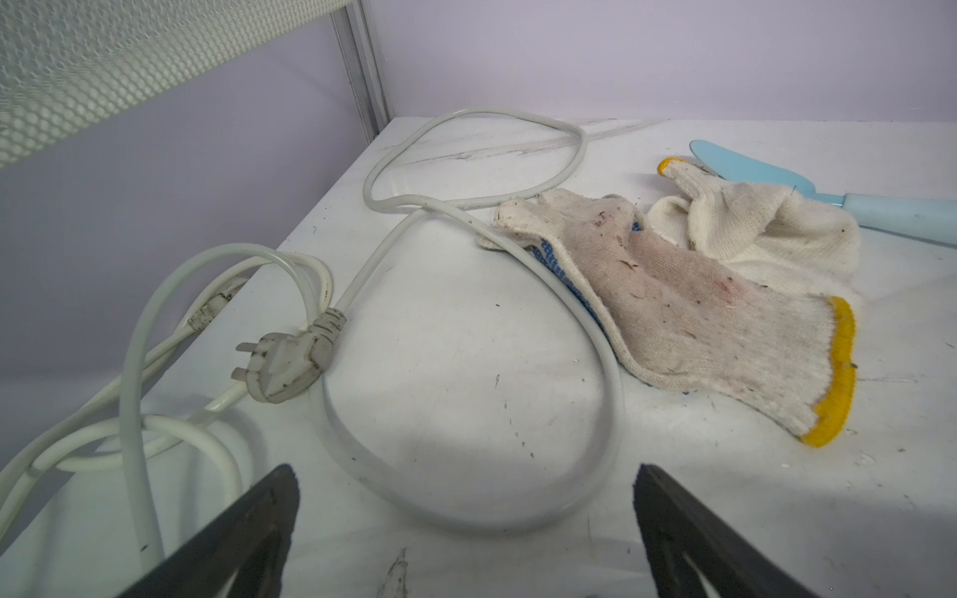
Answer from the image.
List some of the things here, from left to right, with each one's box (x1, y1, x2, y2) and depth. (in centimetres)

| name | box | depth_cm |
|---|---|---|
| white power cord | [0, 109, 623, 571] | 17.2 |
| white work glove | [494, 189, 855, 446] | 17.3 |
| white work glove | [646, 158, 864, 316] | 20.0 |

